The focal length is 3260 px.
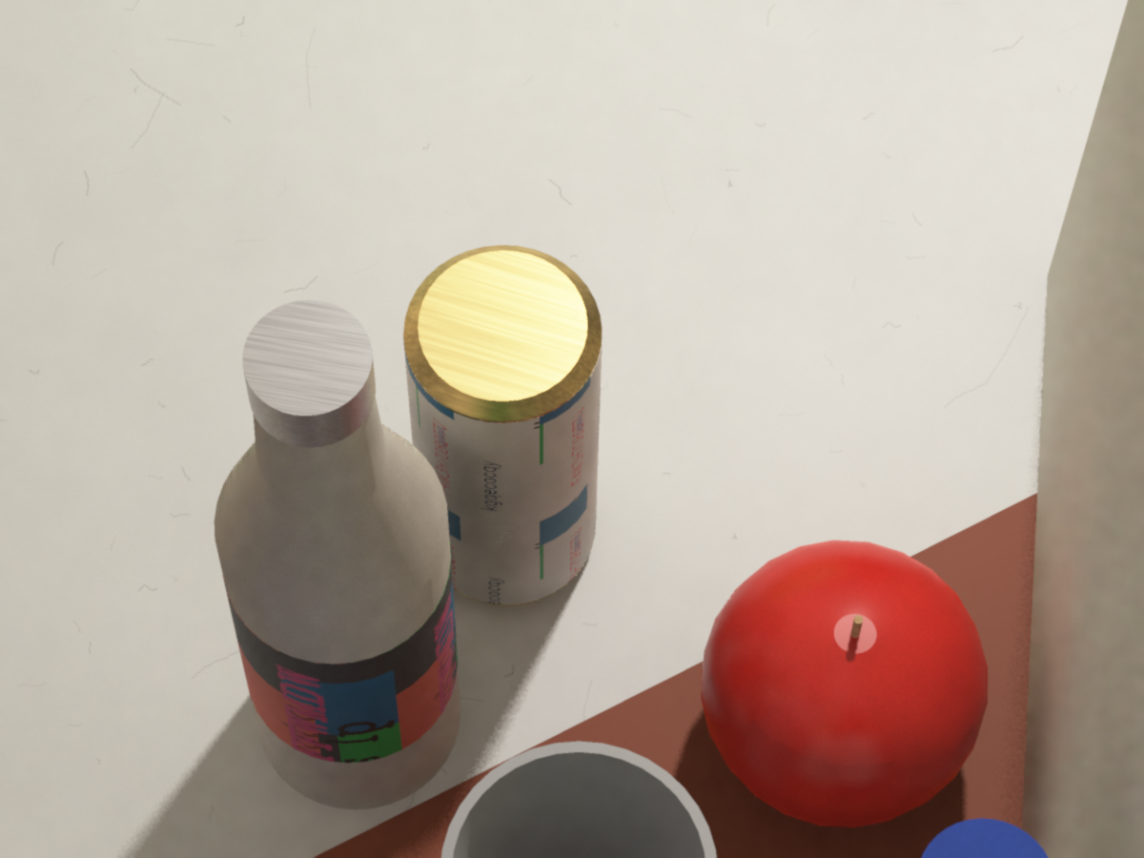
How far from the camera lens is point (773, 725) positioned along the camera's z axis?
0.893m

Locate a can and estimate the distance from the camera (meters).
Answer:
[508, 416], 0.858 meters

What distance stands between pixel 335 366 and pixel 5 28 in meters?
0.357

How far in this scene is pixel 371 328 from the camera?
1016 mm

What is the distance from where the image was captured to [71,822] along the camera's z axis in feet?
3.103

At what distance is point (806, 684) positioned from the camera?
889 mm

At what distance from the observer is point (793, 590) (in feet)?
2.961

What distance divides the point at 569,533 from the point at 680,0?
0.709 ft

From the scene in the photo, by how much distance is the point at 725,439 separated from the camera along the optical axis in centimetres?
100.1

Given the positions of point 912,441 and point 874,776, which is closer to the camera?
point 874,776

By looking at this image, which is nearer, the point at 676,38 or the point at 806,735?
the point at 806,735

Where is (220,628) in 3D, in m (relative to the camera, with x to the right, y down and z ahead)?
(-0.105, 0.059, 0.972)

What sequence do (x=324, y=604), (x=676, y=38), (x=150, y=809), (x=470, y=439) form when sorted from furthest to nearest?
(x=676, y=38) → (x=150, y=809) → (x=470, y=439) → (x=324, y=604)

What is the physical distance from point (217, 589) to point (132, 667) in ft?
0.115

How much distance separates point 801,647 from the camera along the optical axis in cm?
89.2

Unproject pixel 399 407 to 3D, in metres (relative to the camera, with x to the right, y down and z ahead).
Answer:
(-0.053, -0.007, 1.005)

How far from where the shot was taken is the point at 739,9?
1.068 m

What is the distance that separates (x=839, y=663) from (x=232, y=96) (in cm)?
29.9
